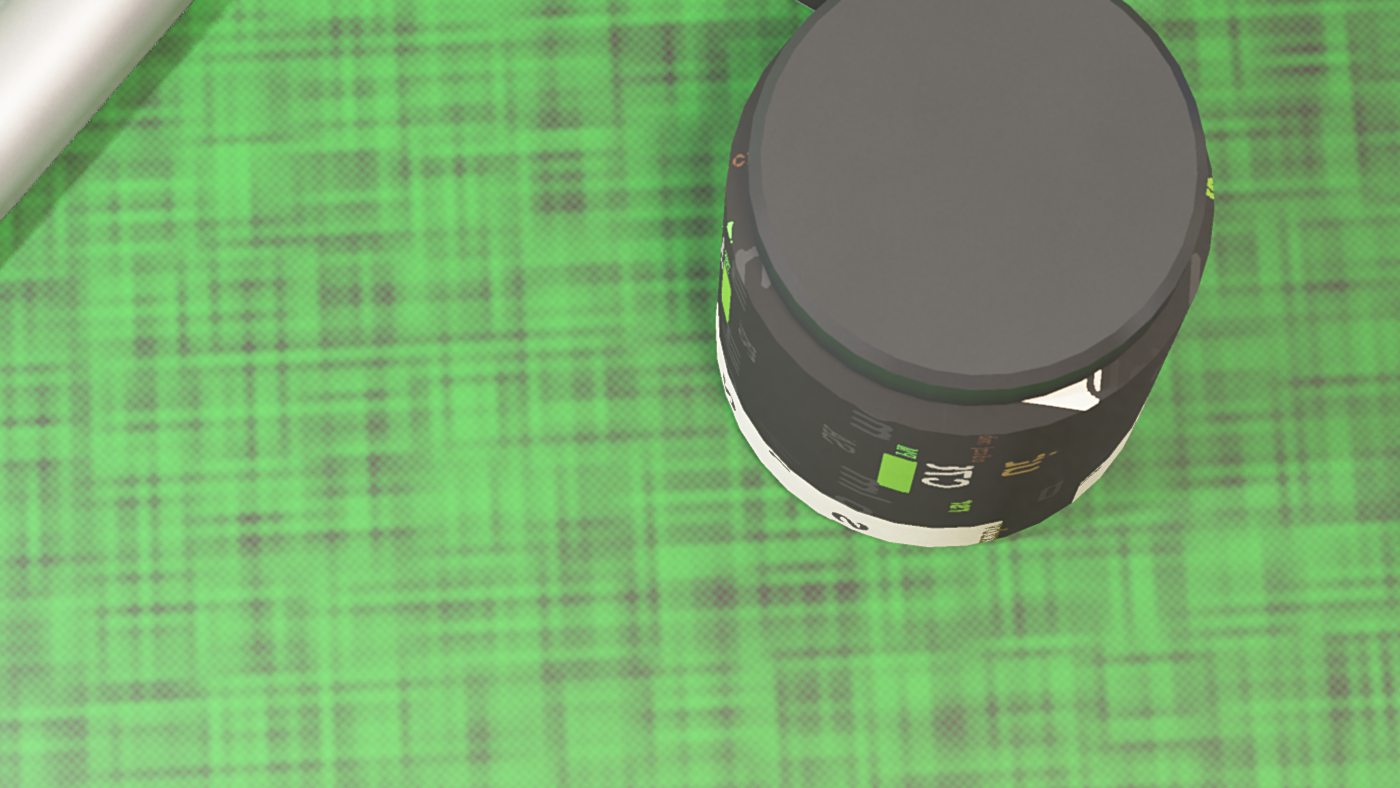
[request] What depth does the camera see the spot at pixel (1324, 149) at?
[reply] About 86.6 centimeters.
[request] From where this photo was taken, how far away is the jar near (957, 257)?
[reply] It's about 74.0 centimeters away.
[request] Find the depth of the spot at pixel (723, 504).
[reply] Depth: 84.8 centimeters.
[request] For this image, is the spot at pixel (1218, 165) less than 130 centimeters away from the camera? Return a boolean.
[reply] True
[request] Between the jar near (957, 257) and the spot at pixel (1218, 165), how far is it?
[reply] Around 13.8 centimeters, point to point.
